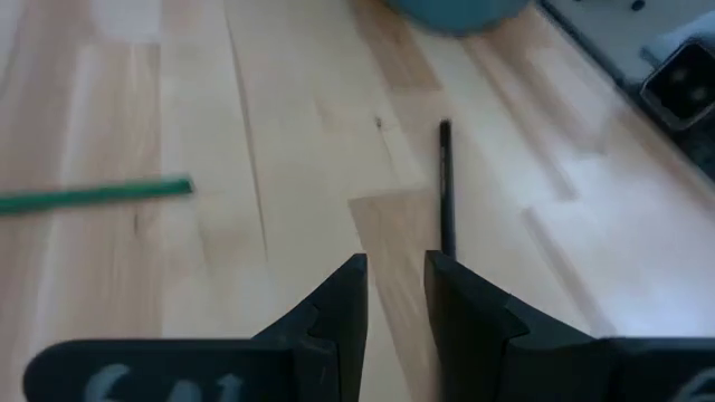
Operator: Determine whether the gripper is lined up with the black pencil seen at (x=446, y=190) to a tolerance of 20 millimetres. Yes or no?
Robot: No
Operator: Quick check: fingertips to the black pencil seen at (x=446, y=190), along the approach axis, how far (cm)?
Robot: 9.1 centimetres
